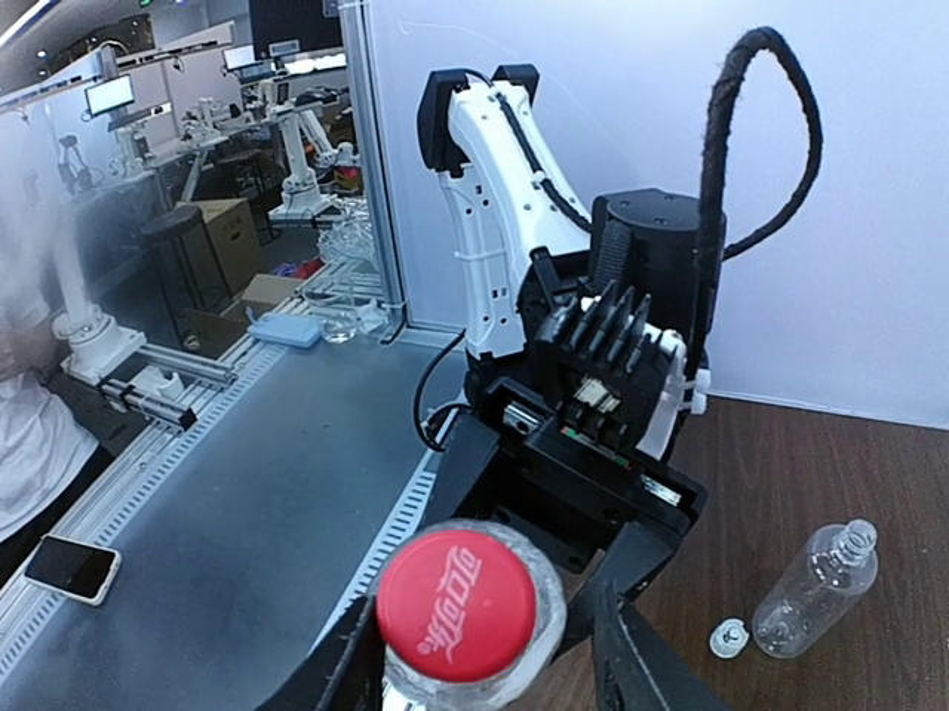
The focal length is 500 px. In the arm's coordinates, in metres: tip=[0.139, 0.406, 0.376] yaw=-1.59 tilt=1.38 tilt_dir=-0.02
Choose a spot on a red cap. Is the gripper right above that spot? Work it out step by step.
Red cap: pixel (455, 611)
Spot straight below the gripper: (489, 622)
Gap right in the picture ≈ -0.005 m
Gap up in the picture ≈ -0.006 m (measured in the arm's xy plane; from this camera angle, the point appears above the landing spot)
Picture right, in the arm's axes = (cos(yaw), sin(yaw)) = (cos(-1.59), sin(-1.59)) = (-0.019, -1.000)
Picture up, in the arm's axes = (-sin(yaw), cos(yaw)) = (1.000, -0.019)
Move = gap right × picture right + gap up × picture up = -0.005 × (-0.019, -1.000) + (-0.006) × (1.000, -0.019) = (-0.006, 0.005) m
New position = tip + move = (0.139, 0.406) + (-0.006, 0.005) = (0.133, 0.411) m
Distance to move = √((-0.006)² + 0.005²) = 0.008 m
Lined up (within 0.02 m)? 0.008 < 0.02, so yes
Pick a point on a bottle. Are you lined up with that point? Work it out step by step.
Bottle: pixel (832, 571)
Spot straight below the gripper: (489, 622)
Gap right in the picture ≈ 0.254 m
Gap up in the picture ≈ 0.101 m
Picture right, in the arm's axes = (cos(yaw), sin(yaw)) = (cos(-1.59), sin(-1.59)) = (-0.019, -1.000)
Picture up, in the arm's axes = (-sin(yaw), cos(yaw)) = (1.000, -0.019)
Move = gap right × picture right + gap up × picture up = 0.254 × (-0.019, -1.000) + 0.101 × (1.000, -0.019) = (0.096, -0.256) m
New position = tip + move = (0.139, 0.406) + (0.096, -0.256) = (0.235, 0.150) m
Distance to move = √(0.096² + (-0.256)²) = 0.273 m
Lined up (within 0.02 m)? 0.273 ≥ 0.02, so no
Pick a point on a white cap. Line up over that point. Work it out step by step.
White cap: pixel (730, 637)
Spot straight below the gripper: (489, 622)
Gap right in the picture ≈ 0.209 m
Gap up in the picture ≈ 0.112 m (measured in the arm's xy plane; from this camera angle, the point appears below the landing spot)
Picture right, in the arm's axes = (cos(yaw), sin(yaw)) = (cos(-1.59), sin(-1.59)) = (-0.019, -1.000)
Picture up, in the arm's axes = (-sin(yaw), cos(yaw)) = (1.000, -0.019)
Move = gap right × picture right + gap up × picture up = 0.209 × (-0.019, -1.000) + 0.112 × (1.000, -0.019) = (0.108, -0.211) m
New position = tip + move = (0.139, 0.406) + (0.108, -0.211) = (0.247, 0.195) m
Distance to move = √(0.108² + (-0.211)²) = 0.237 m
Lined up before moving (within 0.02 m)? 0.237 ≥ 0.02, so no
